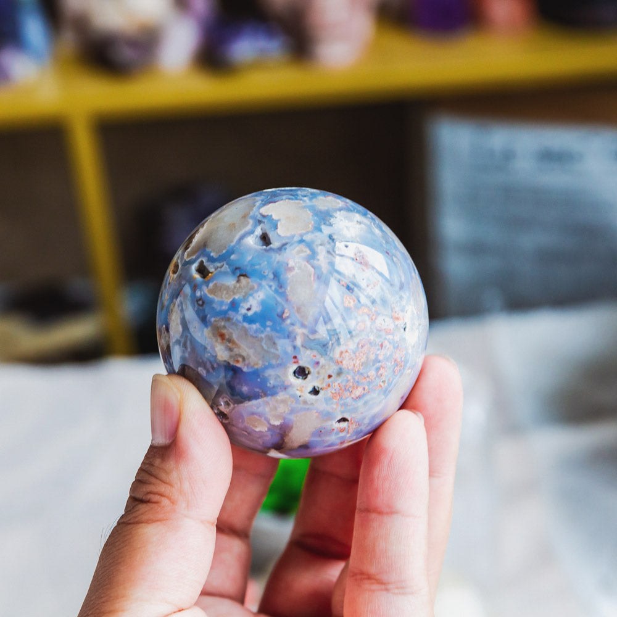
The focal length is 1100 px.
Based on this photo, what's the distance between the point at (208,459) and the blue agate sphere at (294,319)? 1.5 inches
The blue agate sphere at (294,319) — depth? 9.7 inches
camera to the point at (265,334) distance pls 9.7 inches
